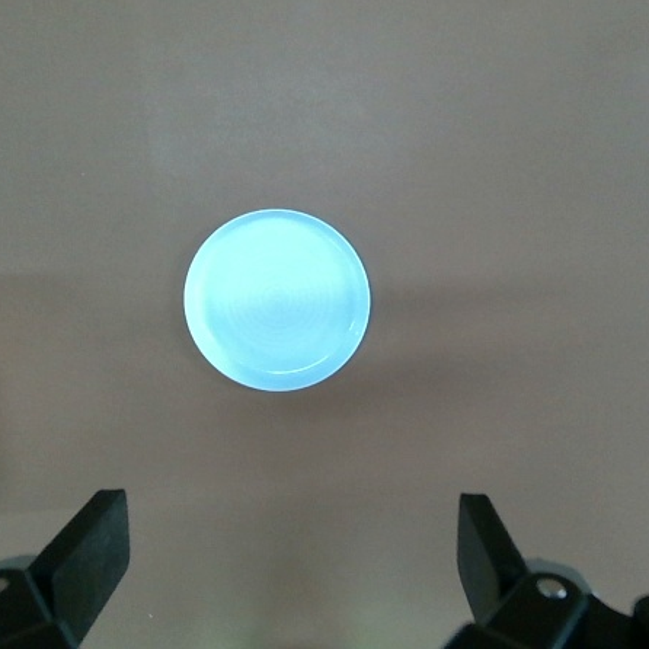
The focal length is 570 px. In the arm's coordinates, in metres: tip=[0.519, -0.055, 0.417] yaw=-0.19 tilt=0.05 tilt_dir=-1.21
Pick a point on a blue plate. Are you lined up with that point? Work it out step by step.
Blue plate: pixel (277, 285)
Spot straight below the gripper: (311, 295)
Gap right in the image: about -0.035 m
Gap up in the image: about 0.011 m
Image right, in the arm's axes = (cos(yaw), sin(yaw)) = (cos(-0.19), sin(-0.19)) = (0.982, -0.189)
Image up, in the arm's axes = (-sin(yaw), cos(yaw)) = (0.189, 0.982)
Move = gap right * image right + gap up * image up = -0.035 * (0.982, -0.189) + 0.011 * (0.189, 0.982) = (-0.032, 0.017) m
Target = tip + move = (0.519, -0.055) + (-0.032, 0.017) = (0.487, -0.038) m
Length of the move = sqrt((-0.032)^2 + 0.017^2) = 0.036 m
Lined up (within 0.02 m)? 0.036 >= 0.02, so no
